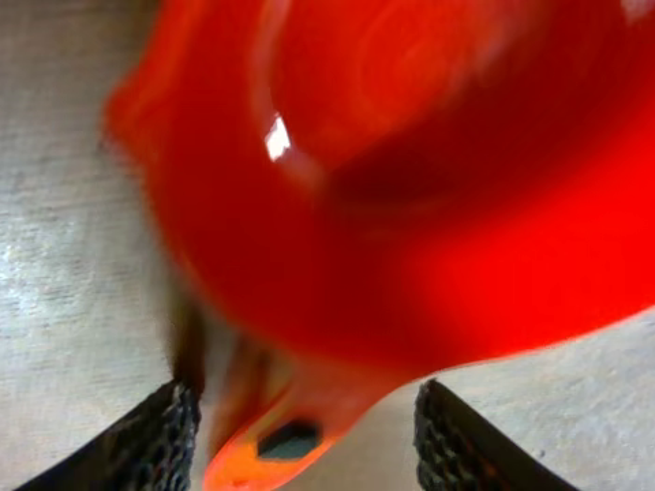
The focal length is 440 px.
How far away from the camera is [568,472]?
0.495 feet

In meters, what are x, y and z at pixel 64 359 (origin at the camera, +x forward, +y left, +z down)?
(0.083, 0.051, 0.022)

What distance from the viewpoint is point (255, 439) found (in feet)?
0.336

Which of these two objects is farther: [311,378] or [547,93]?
[311,378]

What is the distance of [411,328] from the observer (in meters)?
0.086

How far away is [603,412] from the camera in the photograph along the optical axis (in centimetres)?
12.8

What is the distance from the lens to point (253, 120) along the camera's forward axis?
0.063 metres

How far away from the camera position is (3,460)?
0.101m

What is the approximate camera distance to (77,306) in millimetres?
76

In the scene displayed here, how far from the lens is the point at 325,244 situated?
0.249 ft

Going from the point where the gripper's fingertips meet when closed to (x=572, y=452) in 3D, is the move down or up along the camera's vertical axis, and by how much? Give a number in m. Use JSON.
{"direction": "down", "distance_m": 0.032}

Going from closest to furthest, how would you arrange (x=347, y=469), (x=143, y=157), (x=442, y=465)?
(x=143, y=157)
(x=442, y=465)
(x=347, y=469)

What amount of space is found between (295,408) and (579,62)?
0.085 m

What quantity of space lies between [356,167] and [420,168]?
1.0 centimetres

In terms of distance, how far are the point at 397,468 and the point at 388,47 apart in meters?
0.117

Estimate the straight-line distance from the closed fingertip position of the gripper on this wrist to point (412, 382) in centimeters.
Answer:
2.6

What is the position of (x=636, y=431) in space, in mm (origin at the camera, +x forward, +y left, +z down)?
(139, -96, 58)

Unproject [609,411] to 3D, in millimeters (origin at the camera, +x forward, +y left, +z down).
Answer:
(128, -81, 48)

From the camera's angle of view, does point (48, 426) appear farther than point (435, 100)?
Yes

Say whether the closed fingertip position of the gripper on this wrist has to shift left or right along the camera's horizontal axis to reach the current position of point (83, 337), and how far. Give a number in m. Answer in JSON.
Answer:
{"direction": "left", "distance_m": 0.042}

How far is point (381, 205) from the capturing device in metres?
0.074

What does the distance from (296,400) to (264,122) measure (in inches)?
2.49

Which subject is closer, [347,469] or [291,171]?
[291,171]

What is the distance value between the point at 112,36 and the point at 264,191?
29 mm

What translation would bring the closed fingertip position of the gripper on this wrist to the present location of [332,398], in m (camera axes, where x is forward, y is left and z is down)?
(0.005, -0.005, 0.001)

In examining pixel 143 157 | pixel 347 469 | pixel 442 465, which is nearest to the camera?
pixel 143 157

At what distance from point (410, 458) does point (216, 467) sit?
2.19 inches
